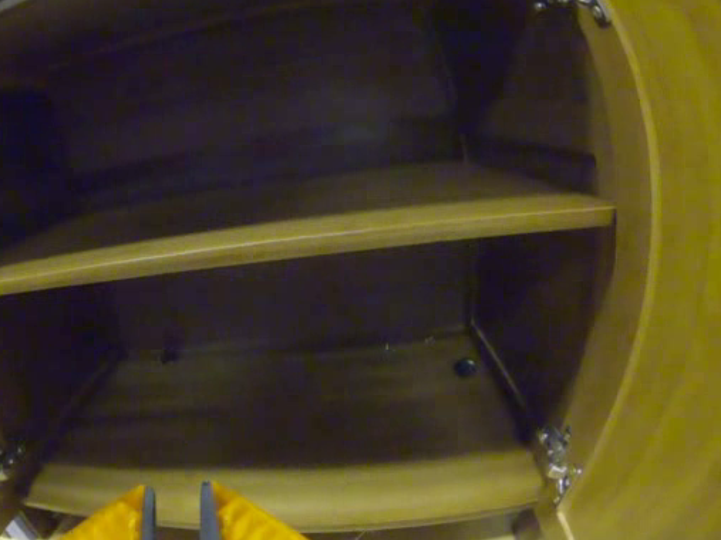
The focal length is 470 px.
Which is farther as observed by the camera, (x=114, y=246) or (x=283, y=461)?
(x=283, y=461)

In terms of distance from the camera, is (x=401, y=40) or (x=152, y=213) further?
(x=401, y=40)

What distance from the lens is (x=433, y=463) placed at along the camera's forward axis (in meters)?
0.422

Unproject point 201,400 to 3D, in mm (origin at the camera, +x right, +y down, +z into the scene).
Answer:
(-197, 191, 538)

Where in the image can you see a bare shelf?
(278,222)

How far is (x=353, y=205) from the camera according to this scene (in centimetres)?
30.8

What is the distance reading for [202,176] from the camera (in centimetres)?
55.1

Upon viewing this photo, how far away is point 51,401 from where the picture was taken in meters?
0.436

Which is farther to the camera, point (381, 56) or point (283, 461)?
point (381, 56)

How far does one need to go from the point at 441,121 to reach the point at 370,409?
15.87 inches

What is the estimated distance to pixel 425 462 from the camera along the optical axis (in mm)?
424

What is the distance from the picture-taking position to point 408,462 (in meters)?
0.426

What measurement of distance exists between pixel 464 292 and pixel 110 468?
538 mm

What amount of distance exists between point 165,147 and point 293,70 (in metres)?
0.202

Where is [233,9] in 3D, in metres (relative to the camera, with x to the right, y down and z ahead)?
(-0.106, -0.342, 0.436)

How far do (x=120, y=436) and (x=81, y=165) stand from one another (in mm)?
419

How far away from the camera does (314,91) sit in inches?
20.78

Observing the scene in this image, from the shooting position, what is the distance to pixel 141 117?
51.1 cm
